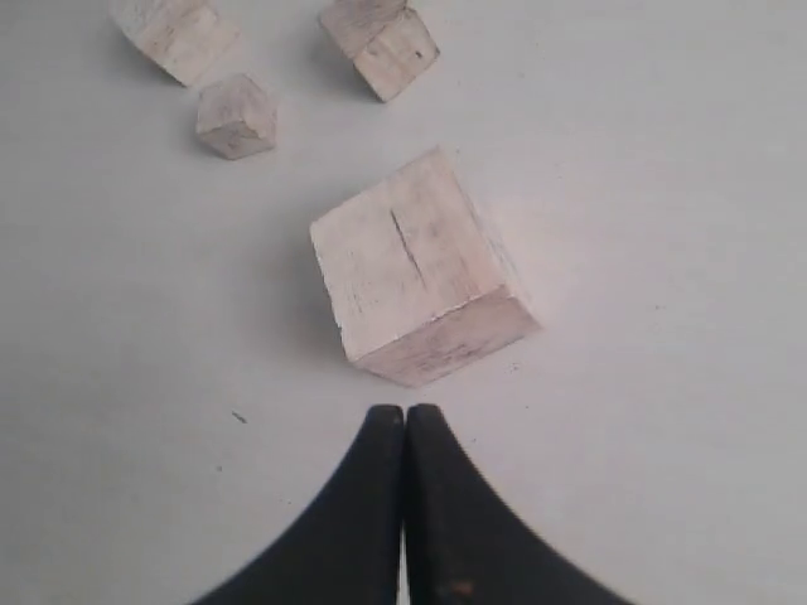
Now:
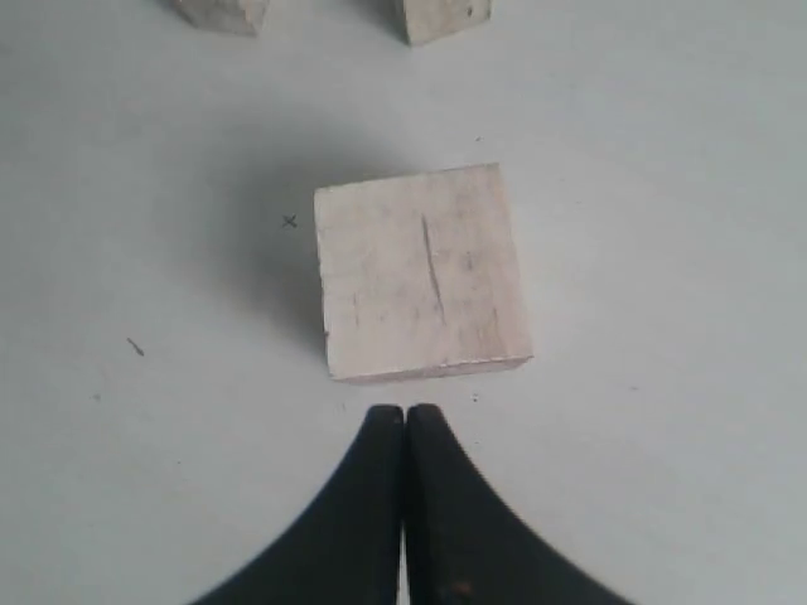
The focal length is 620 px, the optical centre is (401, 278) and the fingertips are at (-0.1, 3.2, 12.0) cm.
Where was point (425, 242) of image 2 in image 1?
[397, 230]
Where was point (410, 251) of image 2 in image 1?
[387, 241]
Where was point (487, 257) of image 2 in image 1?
[447, 222]
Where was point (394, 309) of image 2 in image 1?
[384, 290]
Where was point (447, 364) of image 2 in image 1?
[436, 317]
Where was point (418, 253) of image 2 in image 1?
[393, 241]
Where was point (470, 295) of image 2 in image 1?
[441, 256]
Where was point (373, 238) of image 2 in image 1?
[358, 243]
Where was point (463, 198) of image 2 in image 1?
[418, 184]
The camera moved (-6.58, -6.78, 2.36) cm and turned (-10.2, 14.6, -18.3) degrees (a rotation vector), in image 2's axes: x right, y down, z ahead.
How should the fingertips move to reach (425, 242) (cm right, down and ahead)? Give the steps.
In image 1: (397, 230)
Lens distortion: small
With the camera's turn undone = (397, 230) rotated by (10.2, -14.6, 18.3) degrees = (270, 89)
Disparity in x = 270 − 425 = -155 px
Pixels from centre = 270 − 401 = -131 px
Depth = (focal length × move right − pixels from centre × move ahead) ÷ disparity = (620 × (-6.58) − (-131) × 2.36) ÷ (-155) = (-4079.6 − (-309.16)) ÷ (-155) = -3770.44 ÷ (-155) = 24.3 cm
Right of the camera = (x − centre x) × depth ÷ focal length = (425 − 401) × 24.3 ÷ 620 = 0.9 cm
Down from the camera = (y − centre y) × depth ÷ focal length = (242 − 278) × 24.3 ÷ 620 = -1.4 cm
From the fingertips = (right, down, depth) − fingertips = (0.9, -1.4, 24.3) − (-0.1, 3.2, 12.0) = (1.0, -4.6, 12.3) cm
Between the fingers? no
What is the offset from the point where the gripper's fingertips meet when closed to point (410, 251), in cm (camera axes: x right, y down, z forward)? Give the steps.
In image 1: (387, 241)
Lens distortion: small
With the camera's turn undone = (387, 241) rotated by (10.2, -14.6, 18.3) degrees = (256, 97)
Disparity in x = 256 − 410 = -154 px
Pixels from centre = 256 − 401 = -145 px
Depth = (focal length × move right − pixels from centre × move ahead) ÷ disparity = (620 × (-6.58) − (-145) × 2.36) ÷ (-154) = (-4079.6 − (-342.2)) ÷ (-154) = -3737.4 ÷ (-154) = 24.3 cm
Right of the camera = (x − centre x) × depth ÷ focal length = (410 − 401) × 24.3 ÷ 620 = 0.4 cm
Down from the camera = (y − centre y) × depth ÷ focal length = (251 − 278) × 24.3 ÷ 620 = -1.1 cm
From the fingertips = (right, down, depth) − fingertips = (0.4, -1.1, 24.3) − (-0.1, 3.2, 12.0) = (0.5, -4.3, 12.3) cm
Between the fingers? no
